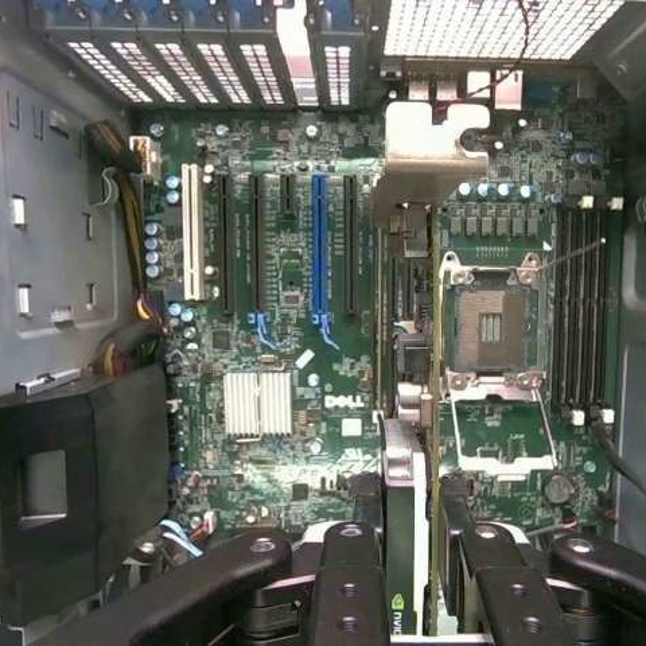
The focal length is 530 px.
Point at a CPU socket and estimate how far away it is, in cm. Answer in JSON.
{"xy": [494, 308], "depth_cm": 36.0}
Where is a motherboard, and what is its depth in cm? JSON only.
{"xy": [294, 312], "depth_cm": 35.5}
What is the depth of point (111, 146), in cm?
27.8
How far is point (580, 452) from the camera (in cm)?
37.4
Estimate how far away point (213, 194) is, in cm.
34.6
